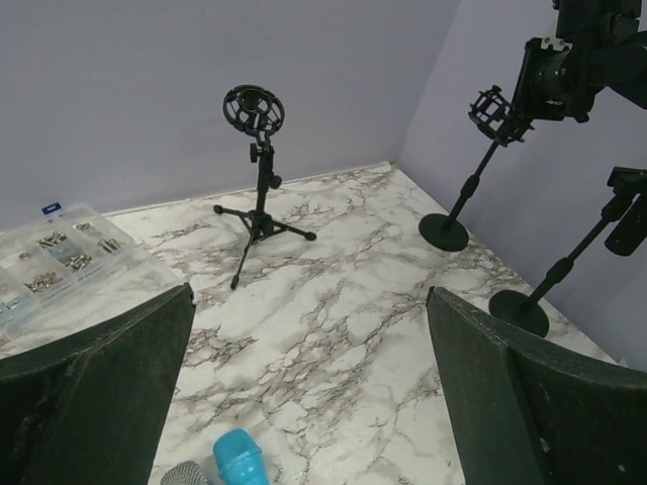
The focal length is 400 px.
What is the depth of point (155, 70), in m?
0.58
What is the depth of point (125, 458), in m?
0.10
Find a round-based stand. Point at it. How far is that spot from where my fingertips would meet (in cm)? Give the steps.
Where the fingertips would meet: at (309, 297), depth ≈ 14.9 cm
Round-based stand: at (506, 303), depth ≈ 72.6 cm
Ahead = object depth - fingertip depth = 72.6 - 14.9 = 57.7 cm
Right of the fingertips ≈ 33.9 cm
Down from the fingertips ≈ 8.5 cm
Distance = sqrt(ahead^2 + right^2 + down^2) = sqrt(57.7^2 + 33.9^2 + 8.5^2) = 67.5 cm
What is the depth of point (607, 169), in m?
0.68
